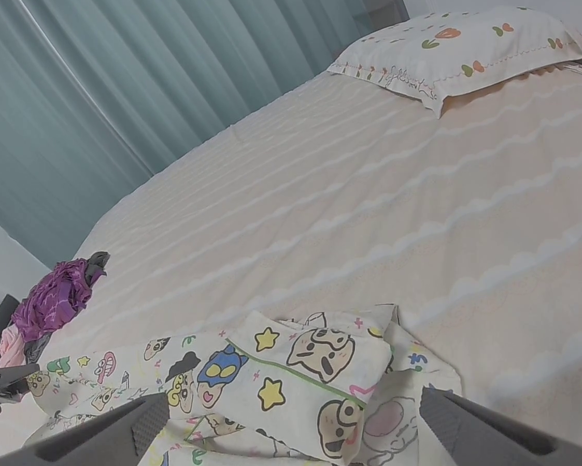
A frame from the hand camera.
[INFO] distant one of the surface at [103, 298], the surface at [332, 334]: the surface at [103, 298]
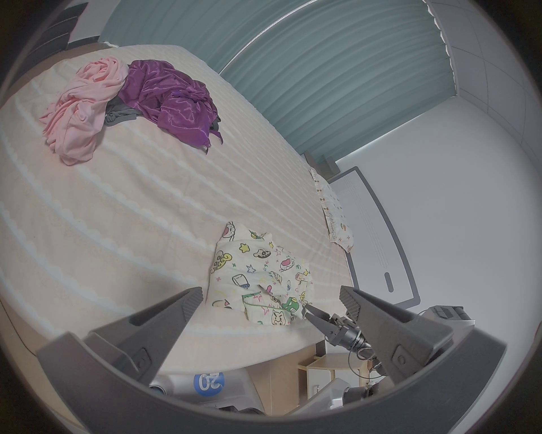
[INFO] distant one of the surface at [181, 123], the surface at [310, 140]: the surface at [310, 140]
